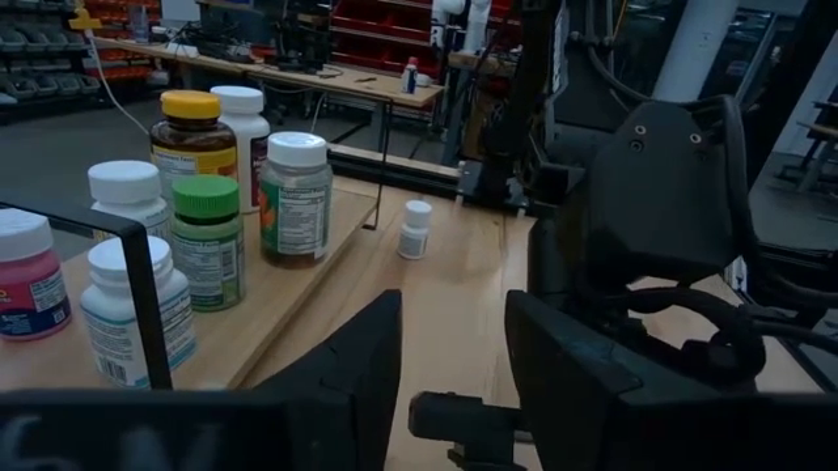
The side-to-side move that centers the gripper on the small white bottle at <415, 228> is 1.9 cm left.
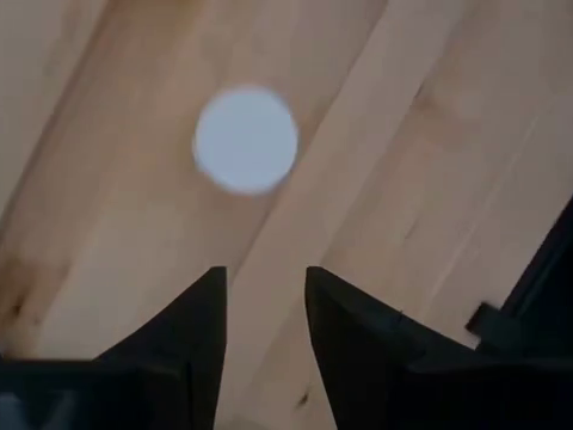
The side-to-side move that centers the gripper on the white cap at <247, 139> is 0.5 cm left.
